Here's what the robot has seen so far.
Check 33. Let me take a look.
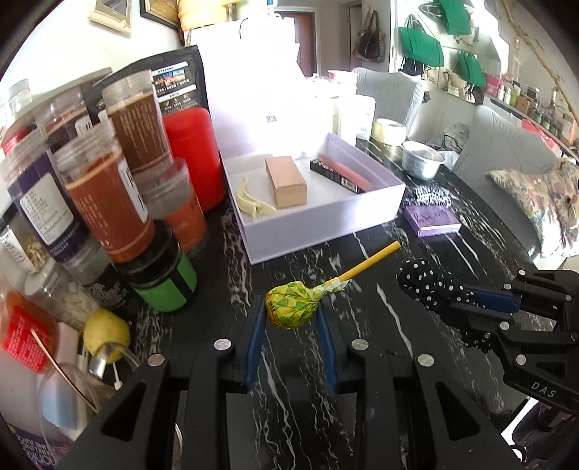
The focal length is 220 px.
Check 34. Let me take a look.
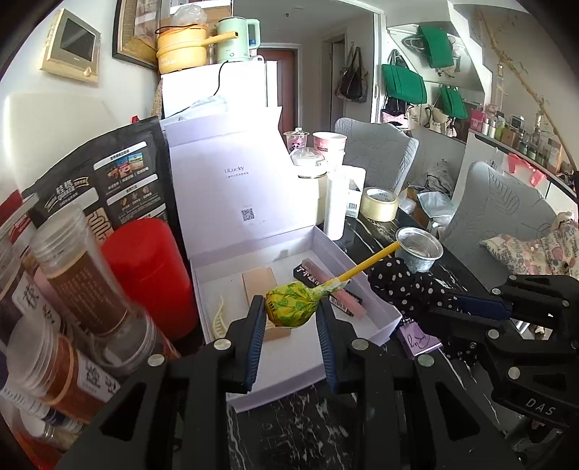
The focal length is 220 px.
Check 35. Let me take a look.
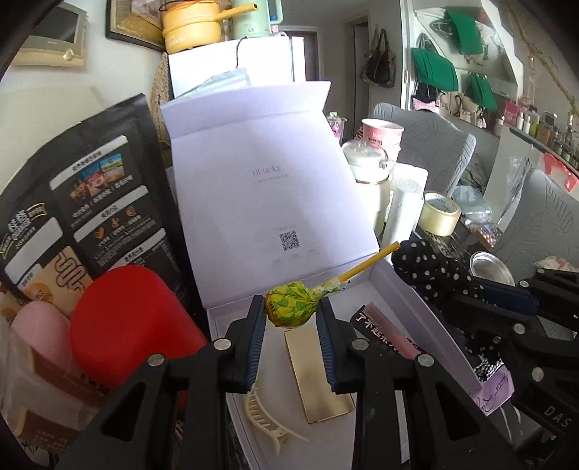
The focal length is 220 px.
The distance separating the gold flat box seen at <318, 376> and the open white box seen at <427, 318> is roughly 13.5 cm.
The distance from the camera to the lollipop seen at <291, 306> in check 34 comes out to 10.8 cm.
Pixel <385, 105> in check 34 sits 154.4 cm from the camera.
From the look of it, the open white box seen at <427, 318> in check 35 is 20.3 cm from the camera.
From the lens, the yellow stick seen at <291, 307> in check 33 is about 10.8 cm away.
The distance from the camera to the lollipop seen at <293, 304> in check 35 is 10.8 cm.
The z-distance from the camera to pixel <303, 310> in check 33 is 10.8 cm.
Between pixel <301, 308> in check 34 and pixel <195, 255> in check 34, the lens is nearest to pixel <301, 308> in check 34.
